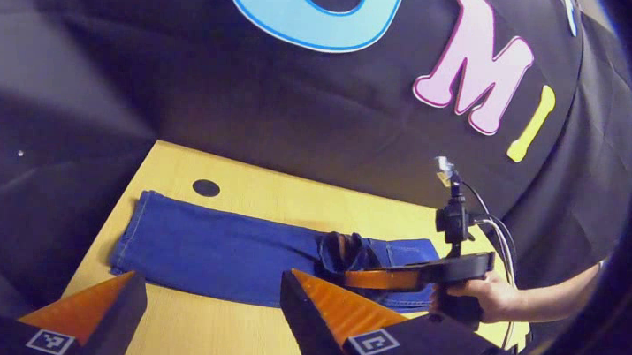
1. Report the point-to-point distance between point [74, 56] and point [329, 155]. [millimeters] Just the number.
507
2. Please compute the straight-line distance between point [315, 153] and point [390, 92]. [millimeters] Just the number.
197
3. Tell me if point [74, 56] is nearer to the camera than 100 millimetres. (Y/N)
N
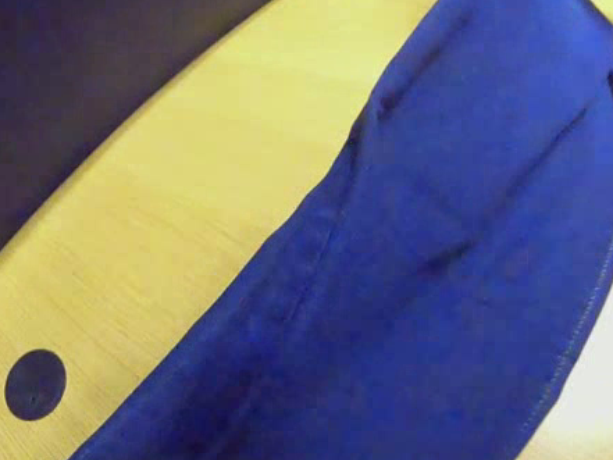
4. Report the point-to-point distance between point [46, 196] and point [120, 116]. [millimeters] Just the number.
94
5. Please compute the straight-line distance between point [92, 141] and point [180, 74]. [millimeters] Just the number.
111
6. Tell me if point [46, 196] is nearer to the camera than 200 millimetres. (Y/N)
N
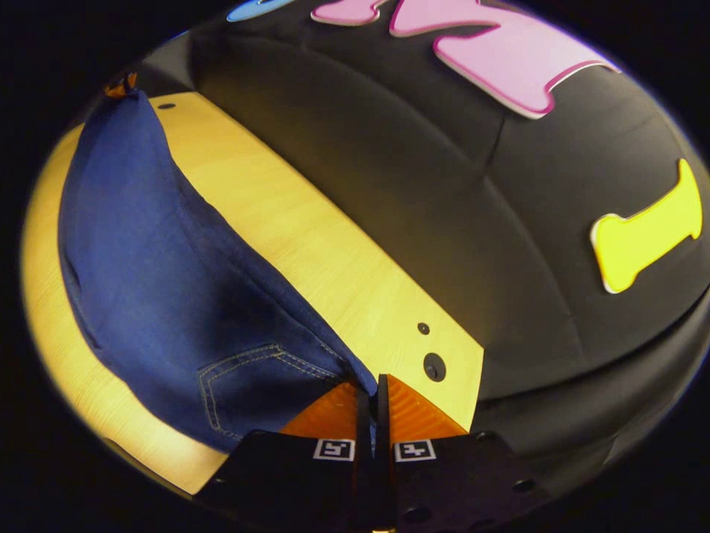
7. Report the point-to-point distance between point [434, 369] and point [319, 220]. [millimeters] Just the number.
335
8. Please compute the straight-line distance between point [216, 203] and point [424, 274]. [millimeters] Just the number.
369
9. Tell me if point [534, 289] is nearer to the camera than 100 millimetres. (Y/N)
N
